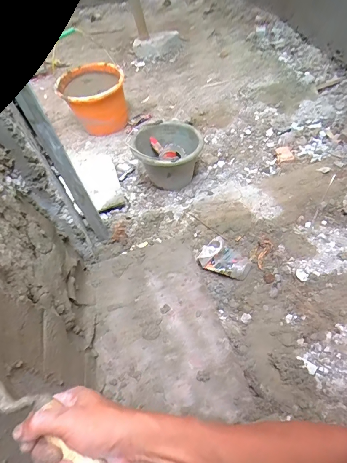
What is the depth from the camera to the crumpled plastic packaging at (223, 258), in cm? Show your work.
Edges: (203, 245), (244, 279)
True size parallel to the image plane: about 15.2 cm
Size in the image = sqrt((244 - 203)^2 + (279 - 245)^2) = 53 px
Focal length: about 320 px
Depth = focal length * true size / size in the image = 320 * 15.2 / 53 = 91.8 cm
